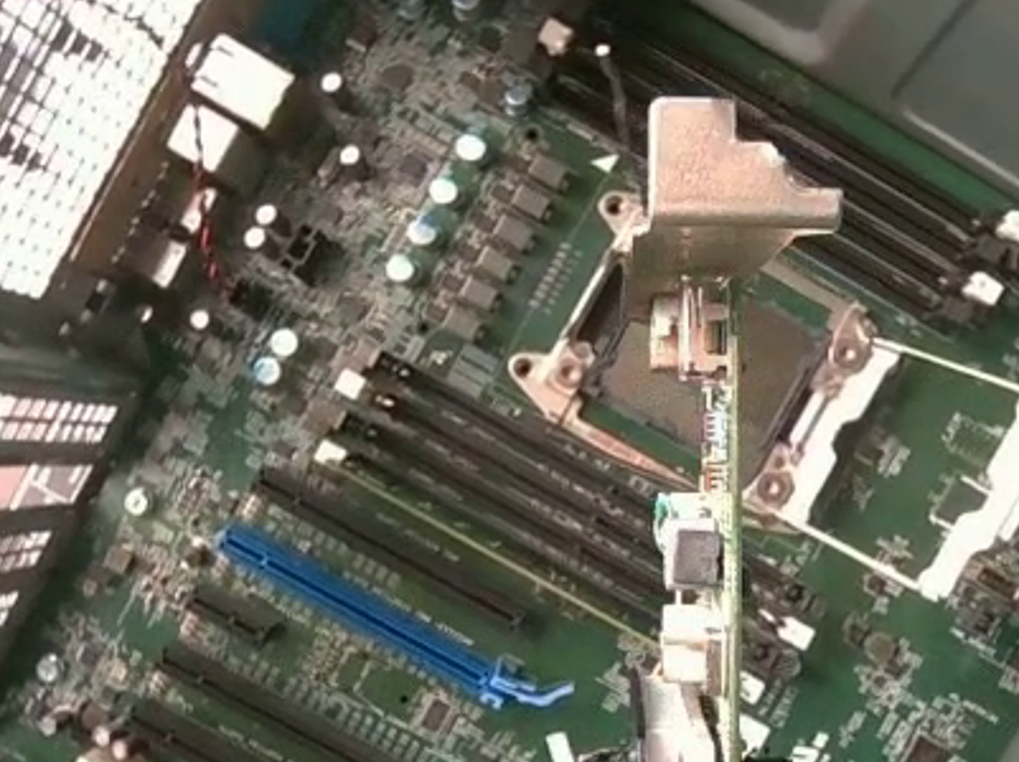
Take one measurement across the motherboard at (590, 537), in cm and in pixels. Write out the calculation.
True size ≈ 29.4 cm
Edges: (152, 312), (1002, 749)
Size in pixels = √((1002 − 152)² + (749 − 312)²) = 956 px
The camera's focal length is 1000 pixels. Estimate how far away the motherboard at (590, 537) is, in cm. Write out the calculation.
Distance from the camera = focal length × true size ÷ size in pixels = 1000 × 29.4 ÷ 956 = 30.8 cm
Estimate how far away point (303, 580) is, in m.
0.299
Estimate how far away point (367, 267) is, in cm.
30.2
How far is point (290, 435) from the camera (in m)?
0.304
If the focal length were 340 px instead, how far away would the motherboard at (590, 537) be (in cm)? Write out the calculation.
Distance from the camera = focal length × true size ÷ size in pixels = 340 × 29.4 ÷ 956 = 10.5 cm
